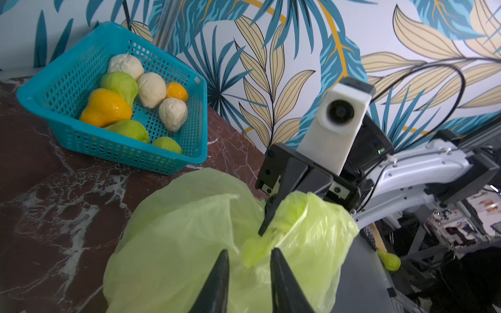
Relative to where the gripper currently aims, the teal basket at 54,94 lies 0.305 m left and 0.045 m up.
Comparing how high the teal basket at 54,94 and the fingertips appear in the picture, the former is higher.
